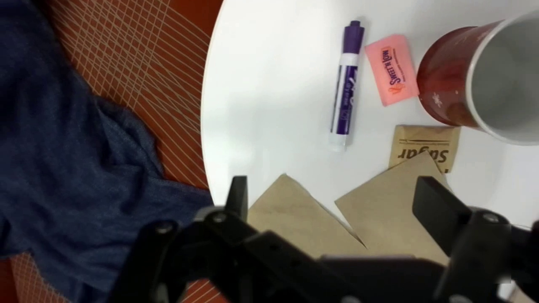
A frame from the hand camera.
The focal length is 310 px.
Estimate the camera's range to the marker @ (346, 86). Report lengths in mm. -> 301 mm
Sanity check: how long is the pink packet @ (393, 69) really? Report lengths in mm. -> 62 mm
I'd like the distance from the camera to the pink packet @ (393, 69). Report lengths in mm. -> 297 mm
